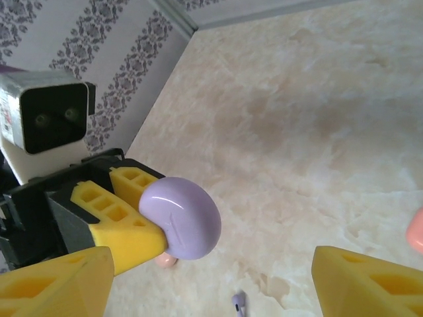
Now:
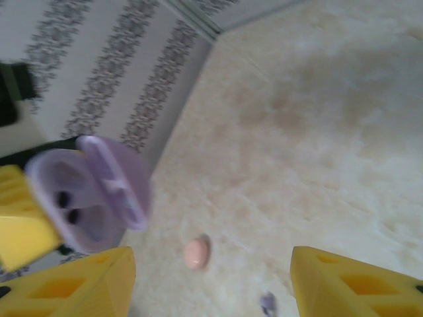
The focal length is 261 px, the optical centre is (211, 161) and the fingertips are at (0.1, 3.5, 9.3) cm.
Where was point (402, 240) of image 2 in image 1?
[362, 244]
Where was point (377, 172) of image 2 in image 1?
[344, 183]
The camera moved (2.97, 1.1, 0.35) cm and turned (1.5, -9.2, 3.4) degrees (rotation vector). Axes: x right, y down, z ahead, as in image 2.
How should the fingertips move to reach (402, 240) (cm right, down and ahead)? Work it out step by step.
In image 1: (362, 244)
Lens distortion: small
Without the rotation = (362, 244) rotated by (-1.5, 9.2, -3.4) degrees = (432, 250)
Disparity in x = 432 - 402 = 30 px
Pixels from centre = 432 - 211 = 221 px
Depth = (focal length * move right - pixels from centre * move ahead) / disparity = (261 * 2.97 - 221 * 0.35) / 30 = (775.17 - 77.35) / 30 = 697.82 / 30 = 23.3 cm
Right of the camera ~ 17.3 cm
Down from the camera ~ 7.1 cm
From the fingertips = (right, down, depth) - fingertips = (17.3, 7.1, 23.3) - (0.1, 3.5, 9.3) = (17.2, 3.6, 14.0) cm
Between the fingers? no
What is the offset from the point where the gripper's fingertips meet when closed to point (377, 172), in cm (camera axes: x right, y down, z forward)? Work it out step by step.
In image 1: (344, 183)
Lens distortion: small
Without the rotation = (344, 183) rotated by (-1.5, 9.2, -3.4) degrees = (404, 182)
Disparity in x = 404 - 377 = 27 px
Pixels from centre = 404 - 211 = 193 px
Depth = (focal length * move right - pixels from centre * move ahead) / disparity = (261 * 2.97 - 193 * 0.35) / 27 = (775.17 - 67.55) / 27 = 707.62 / 27 = 26.2 cm
Right of the camera = (x - centre x) * depth / focal length = (377 - 211) * 26.2 / 261 = 16.7 cm
Down from the camera = (y - centre y) * depth / focal length = (172 - 161) * 26.2 / 261 = 1.1 cm
From the fingertips = (right, down, depth) - fingertips = (16.7, 1.1, 26.2) - (0.1, 3.5, 9.3) = (16.6, -2.4, 16.9) cm
Between the fingers? no
